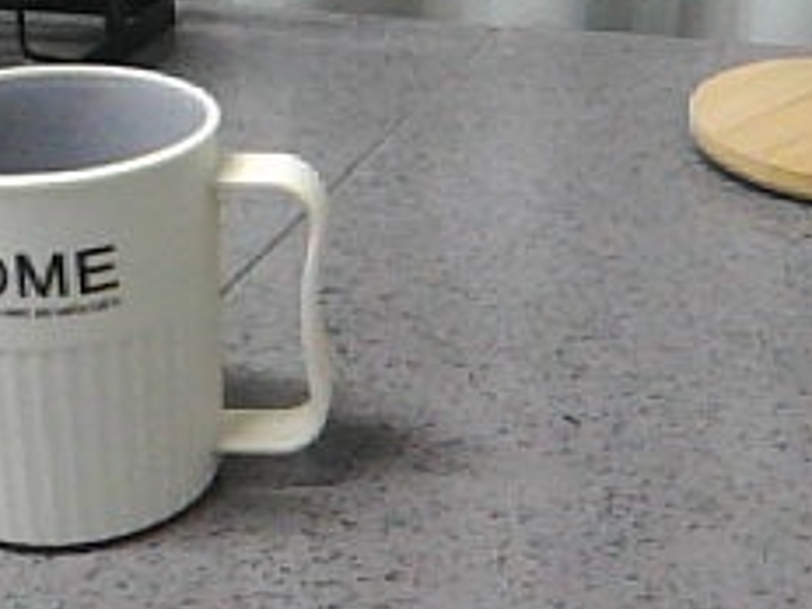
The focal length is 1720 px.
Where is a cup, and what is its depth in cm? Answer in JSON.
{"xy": [43, 197], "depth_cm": 36.5}
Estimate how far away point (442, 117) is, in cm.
68.3
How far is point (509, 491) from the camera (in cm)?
42.7
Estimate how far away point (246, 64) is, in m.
0.75
